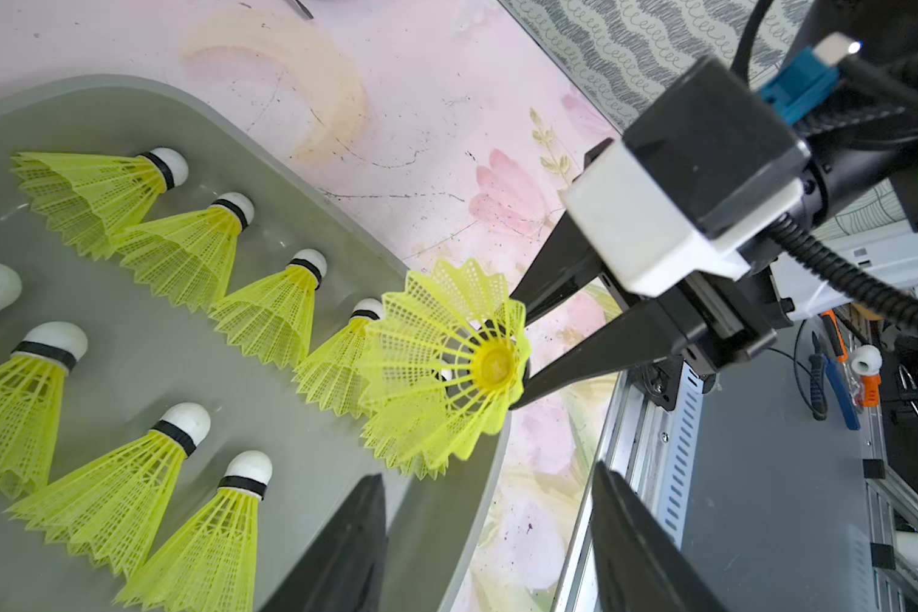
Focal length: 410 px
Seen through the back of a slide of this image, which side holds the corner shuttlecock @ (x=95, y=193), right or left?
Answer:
right
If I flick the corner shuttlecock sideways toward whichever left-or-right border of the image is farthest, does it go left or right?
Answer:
right
